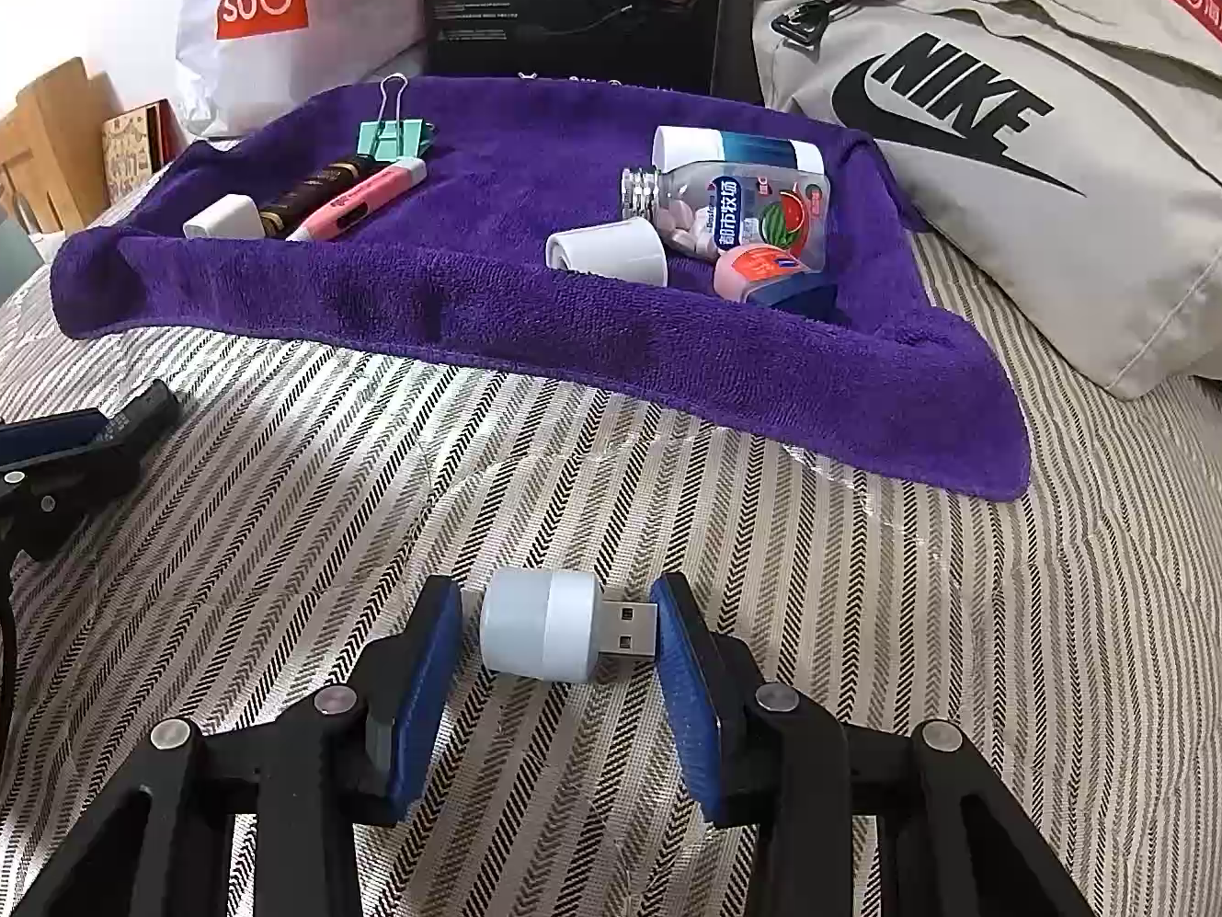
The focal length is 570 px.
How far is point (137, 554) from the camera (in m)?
0.13
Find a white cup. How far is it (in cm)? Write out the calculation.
Pixel: (627, 252)
Opposite edges: (552, 235), (665, 254)
Span in the image = √((665 − 552)² + (254 − 235)²) = 115 px
True span ≈ 3.6 cm
Depth = focal length × true span ÷ span in the image = 570 × 3.6 ÷ 115 = 17.8 cm
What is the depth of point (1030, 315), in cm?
19.2
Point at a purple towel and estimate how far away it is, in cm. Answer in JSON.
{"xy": [898, 389], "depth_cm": 12.6}
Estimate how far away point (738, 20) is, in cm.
27.8
